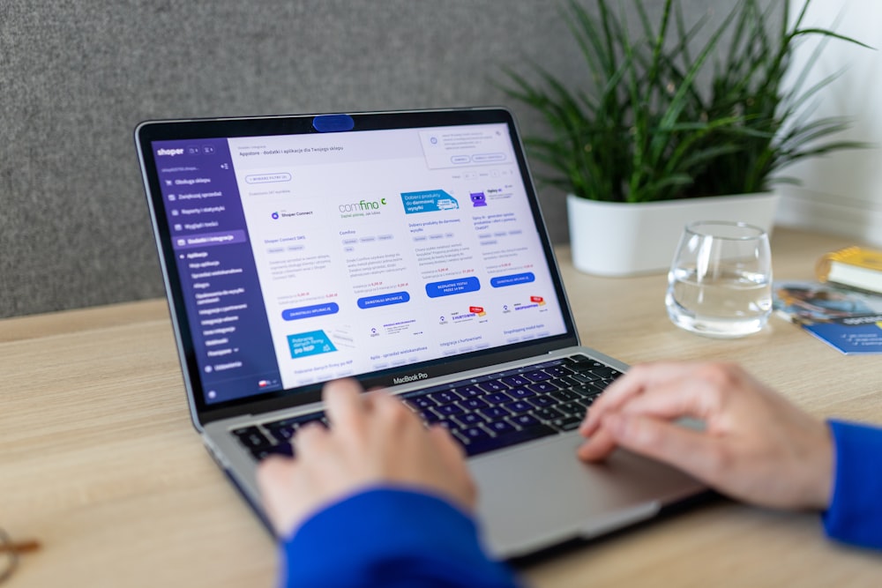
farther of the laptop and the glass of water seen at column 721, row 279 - The glass of water
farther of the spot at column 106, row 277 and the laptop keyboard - The spot at column 106, row 277
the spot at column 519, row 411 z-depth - 726 millimeters
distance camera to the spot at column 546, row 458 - 672 millimeters
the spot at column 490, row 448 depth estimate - 680 millimeters
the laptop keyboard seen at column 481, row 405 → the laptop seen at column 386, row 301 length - 101 millimeters
